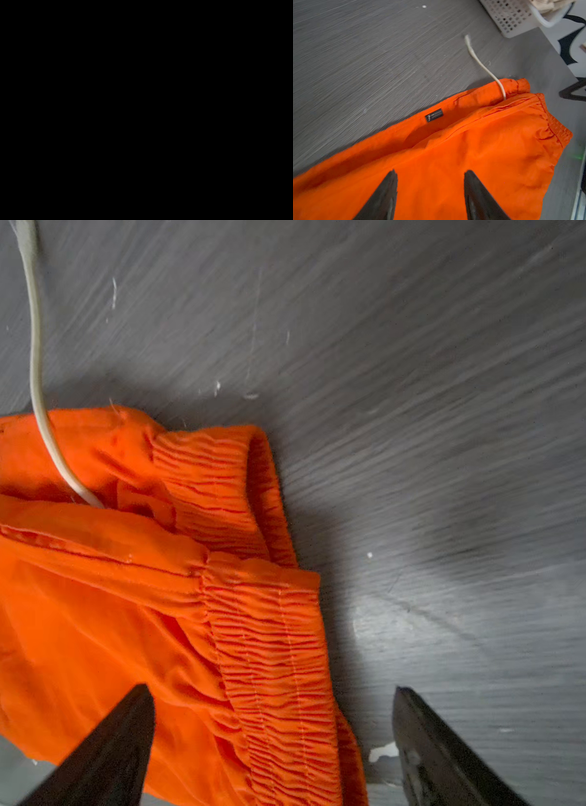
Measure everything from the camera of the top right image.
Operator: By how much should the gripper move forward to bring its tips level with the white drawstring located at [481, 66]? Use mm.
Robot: about 284 mm
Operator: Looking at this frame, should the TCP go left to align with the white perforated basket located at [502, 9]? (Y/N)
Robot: N
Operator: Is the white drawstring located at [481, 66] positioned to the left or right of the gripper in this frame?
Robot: right
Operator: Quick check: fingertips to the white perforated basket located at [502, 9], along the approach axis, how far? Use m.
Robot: about 0.36 m
